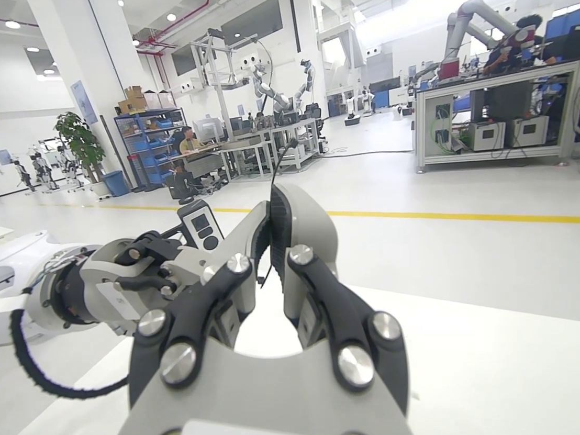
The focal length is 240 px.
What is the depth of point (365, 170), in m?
3.292
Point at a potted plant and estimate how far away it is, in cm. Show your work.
Pixel: (82, 142)
Edge pixels: (72, 153), (96, 137)
Span in pixels = sqrt((96 - 72)^2 + (153 - 137)^2) = 29 px
True span: about 49.4 cm
Depth = focal length * true span / span in pixels = 240 * 49.4 / 29 = 408.8 cm
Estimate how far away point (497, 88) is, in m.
2.464
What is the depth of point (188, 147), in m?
4.031
